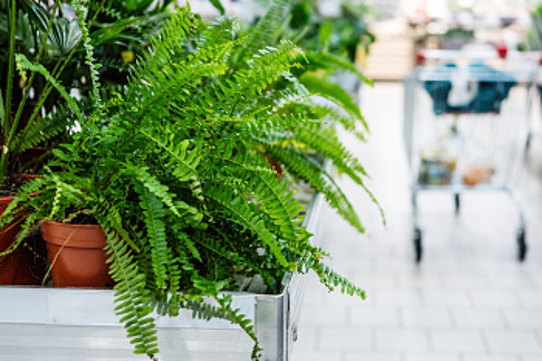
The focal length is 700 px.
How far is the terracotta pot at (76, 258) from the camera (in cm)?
128.9
